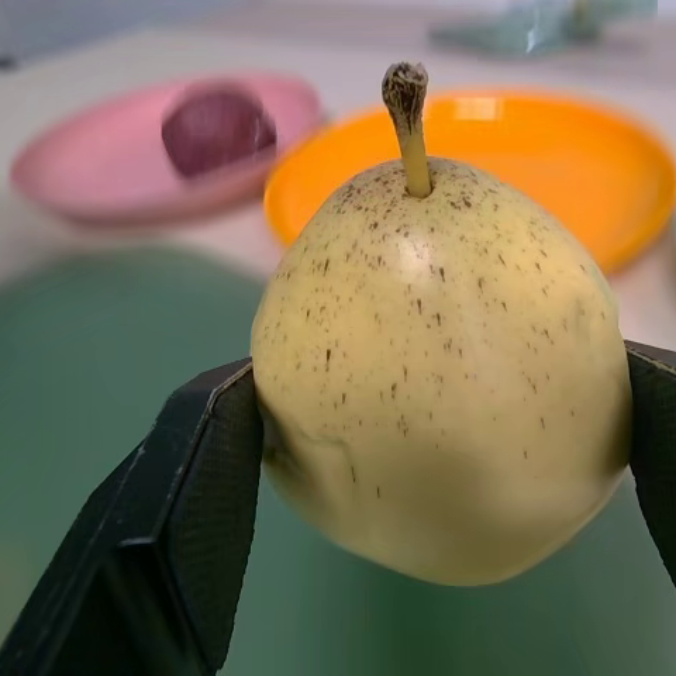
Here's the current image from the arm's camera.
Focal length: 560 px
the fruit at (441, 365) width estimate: 2.5 in
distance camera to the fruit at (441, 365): 2.9 in
